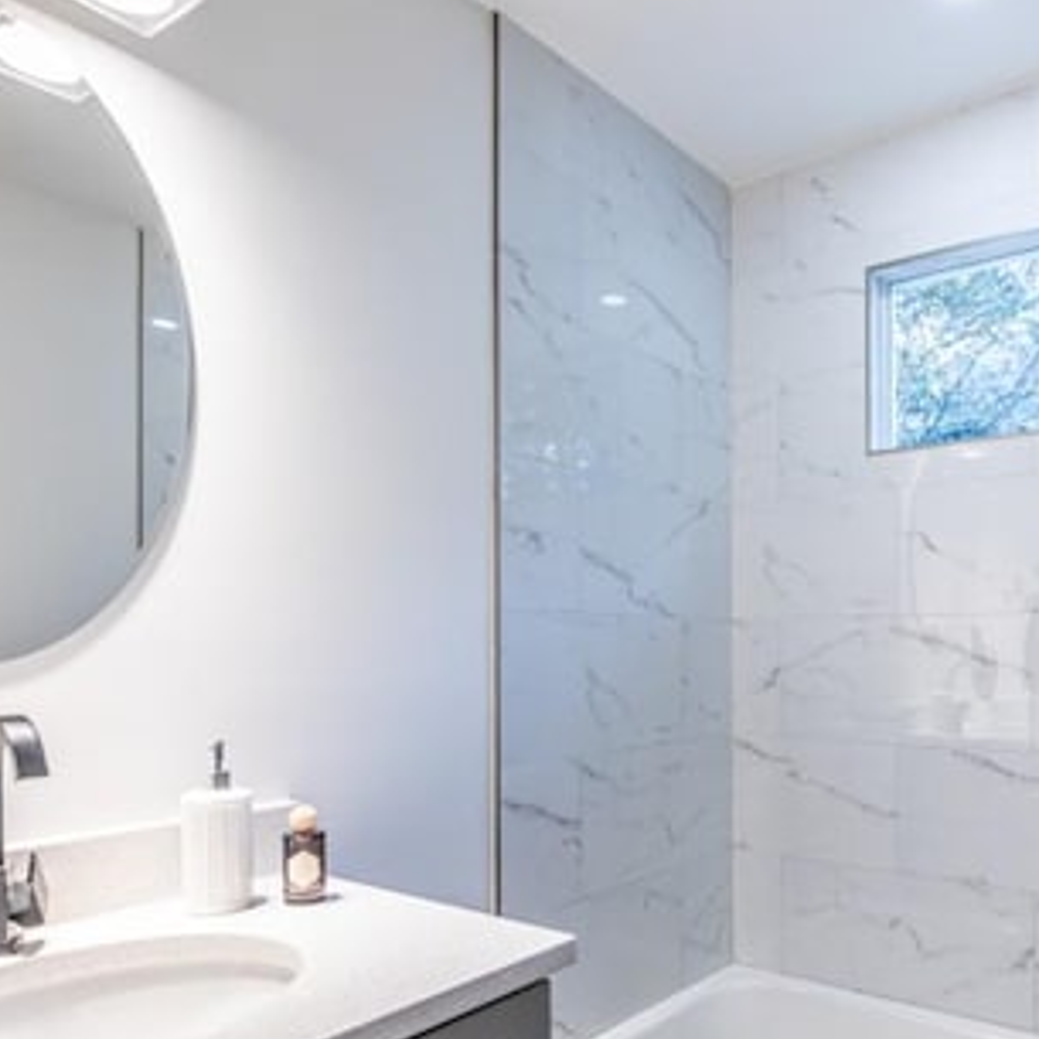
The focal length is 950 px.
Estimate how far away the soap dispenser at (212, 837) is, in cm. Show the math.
Edges: (217, 740), (216, 913)
Real size ~ 23.8 cm
Size in the image = sqrt((217 - 216)**2 + (913 - 740)**2) = 173 px
Distance from the camera = focal length * real size / size in the image = 950 * 23.8 / 173 = 130.7 cm
